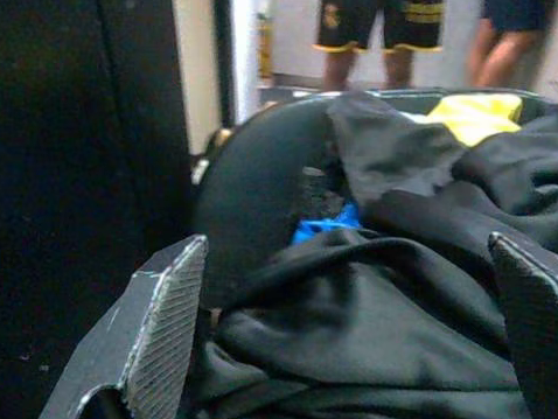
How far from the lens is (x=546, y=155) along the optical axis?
0.771 ft

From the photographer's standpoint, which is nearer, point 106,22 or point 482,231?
point 482,231

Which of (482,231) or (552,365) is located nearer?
(552,365)

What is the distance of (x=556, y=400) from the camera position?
7.9 cm

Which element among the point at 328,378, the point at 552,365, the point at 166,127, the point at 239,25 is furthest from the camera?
the point at 239,25

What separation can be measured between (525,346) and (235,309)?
0.455ft

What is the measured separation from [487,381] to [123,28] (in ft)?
0.935

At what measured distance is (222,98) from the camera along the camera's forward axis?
105.8cm

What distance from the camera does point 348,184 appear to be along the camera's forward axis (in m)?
0.339

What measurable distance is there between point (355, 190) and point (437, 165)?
5.8 centimetres

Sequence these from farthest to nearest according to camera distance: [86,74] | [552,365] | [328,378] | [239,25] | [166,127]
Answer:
[239,25]
[166,127]
[86,74]
[328,378]
[552,365]

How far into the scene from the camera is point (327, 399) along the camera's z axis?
0.526 feet

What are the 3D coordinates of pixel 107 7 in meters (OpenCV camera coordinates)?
(-0.104, -0.123, 0.286)

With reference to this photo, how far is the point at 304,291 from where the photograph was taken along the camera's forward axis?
0.649ft

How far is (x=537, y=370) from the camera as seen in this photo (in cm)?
8.6

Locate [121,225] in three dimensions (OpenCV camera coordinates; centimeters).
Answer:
(-11.3, 1.2, 34.5)

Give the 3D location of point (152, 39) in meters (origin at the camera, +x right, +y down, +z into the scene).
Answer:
(-0.091, -0.123, 0.340)

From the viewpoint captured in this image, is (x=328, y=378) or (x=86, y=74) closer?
(x=328, y=378)

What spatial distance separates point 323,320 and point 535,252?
0.095 meters

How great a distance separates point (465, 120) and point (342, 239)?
194mm

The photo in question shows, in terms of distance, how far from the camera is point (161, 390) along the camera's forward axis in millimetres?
82

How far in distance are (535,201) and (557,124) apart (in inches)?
5.36

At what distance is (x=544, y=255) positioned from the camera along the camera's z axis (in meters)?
0.093
